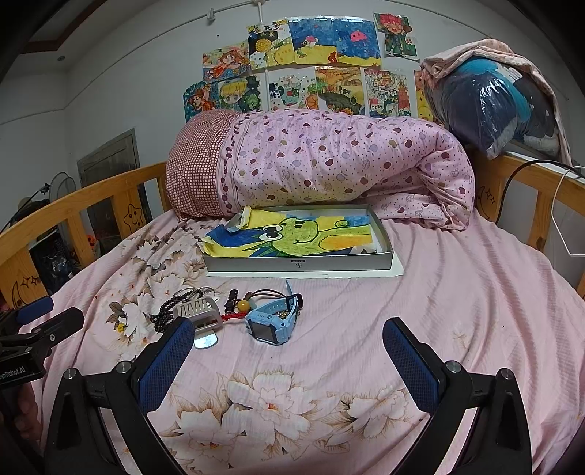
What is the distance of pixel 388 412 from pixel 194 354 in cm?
22.5

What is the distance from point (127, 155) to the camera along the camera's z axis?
124.3 cm

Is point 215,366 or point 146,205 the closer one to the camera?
point 215,366

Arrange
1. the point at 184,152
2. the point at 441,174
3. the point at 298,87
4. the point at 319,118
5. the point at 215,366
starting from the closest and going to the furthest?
the point at 215,366
the point at 441,174
the point at 319,118
the point at 184,152
the point at 298,87

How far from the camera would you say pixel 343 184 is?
1.635 feet

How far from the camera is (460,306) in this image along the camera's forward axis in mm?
237

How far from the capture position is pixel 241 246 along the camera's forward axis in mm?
489

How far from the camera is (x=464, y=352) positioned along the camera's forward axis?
179 mm

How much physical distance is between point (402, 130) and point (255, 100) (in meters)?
0.96

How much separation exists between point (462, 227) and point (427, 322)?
0.33m

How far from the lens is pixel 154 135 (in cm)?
117.4

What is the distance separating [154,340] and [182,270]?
188 millimetres

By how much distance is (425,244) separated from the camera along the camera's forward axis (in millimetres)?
393

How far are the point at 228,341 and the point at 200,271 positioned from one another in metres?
0.20

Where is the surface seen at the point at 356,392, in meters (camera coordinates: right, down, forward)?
(0.066, 0.134, 0.182)

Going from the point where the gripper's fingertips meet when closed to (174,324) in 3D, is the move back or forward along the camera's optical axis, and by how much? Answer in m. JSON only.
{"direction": "back", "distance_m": 0.033}

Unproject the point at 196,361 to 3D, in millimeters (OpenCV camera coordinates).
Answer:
(-109, 127, 230)

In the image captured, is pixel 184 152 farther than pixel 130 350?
Yes

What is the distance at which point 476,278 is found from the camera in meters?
0.27

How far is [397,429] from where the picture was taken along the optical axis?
13.6 cm

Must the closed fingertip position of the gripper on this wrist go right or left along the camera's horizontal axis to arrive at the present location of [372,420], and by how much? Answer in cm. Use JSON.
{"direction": "right", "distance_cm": 7.5}

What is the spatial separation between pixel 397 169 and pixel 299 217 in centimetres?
28.1

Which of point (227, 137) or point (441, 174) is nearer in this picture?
point (441, 174)

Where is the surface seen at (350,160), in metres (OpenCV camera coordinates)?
(0.139, -0.212, 0.465)

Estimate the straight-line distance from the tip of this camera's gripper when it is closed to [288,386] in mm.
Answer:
119

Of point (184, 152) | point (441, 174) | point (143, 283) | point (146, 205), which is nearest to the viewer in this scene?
point (143, 283)

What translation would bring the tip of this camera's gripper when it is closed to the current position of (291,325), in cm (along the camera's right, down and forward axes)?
(0.2, 4.6, 12.7)
